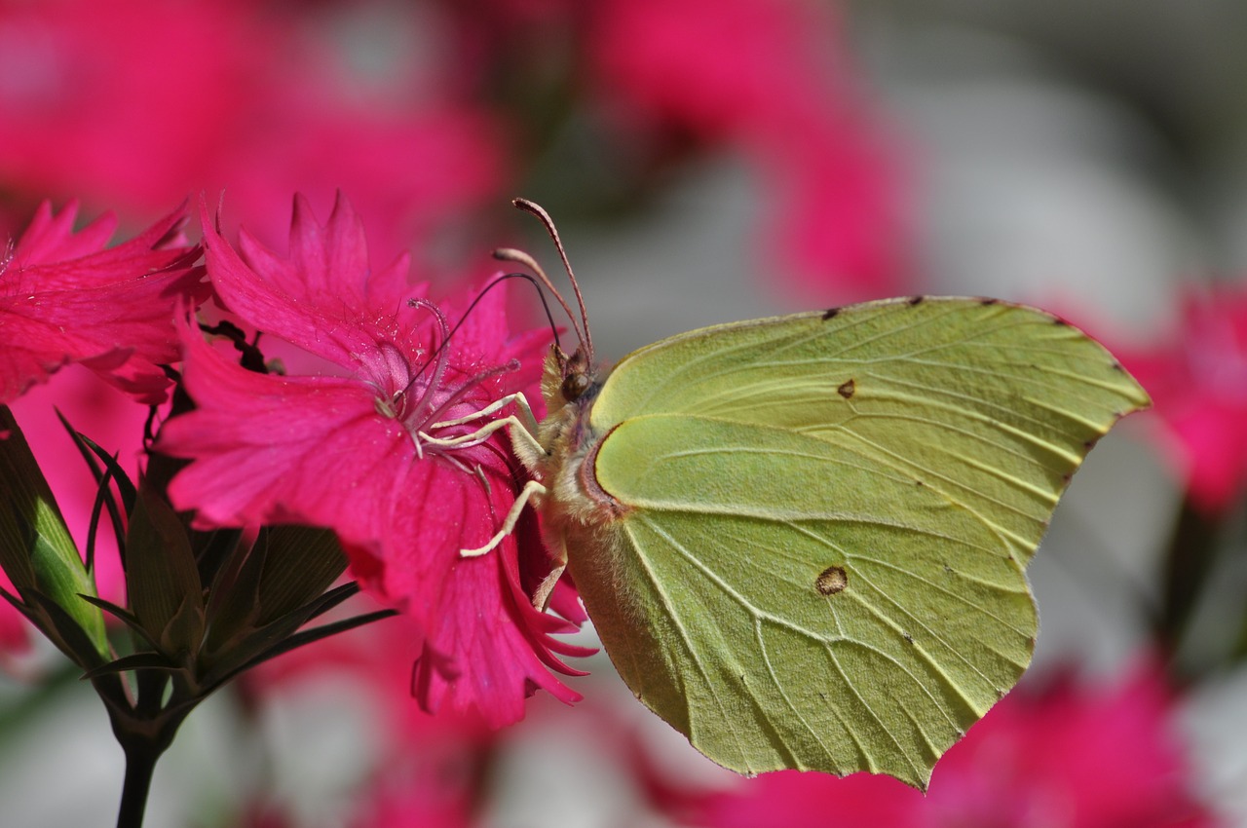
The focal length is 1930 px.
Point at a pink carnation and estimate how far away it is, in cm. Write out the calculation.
Location: (378, 448)
Edge pixels: (206, 216), (561, 698)
Span in pixels = sqrt((561 - 206)^2 + (698 - 216)^2) = 599 px
Physical span ≈ 2.8 cm
Distance from the camera = focal length * physical span / span in pixels = 1930 * 2.8 / 599 = 9.0 cm
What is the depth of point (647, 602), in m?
0.105
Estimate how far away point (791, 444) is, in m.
0.112
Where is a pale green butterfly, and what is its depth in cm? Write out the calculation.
Location: (817, 514)
Edge pixels: (468, 554), (1146, 404)
Span in pixels = sqrt((1146 - 468)^2 + (554 - 404)^2) = 694 px
Physical span ≈ 3.9 cm
Distance from the camera = focal length * physical span / span in pixels = 1930 * 3.9 / 694 = 10.8 cm
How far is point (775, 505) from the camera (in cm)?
11.1
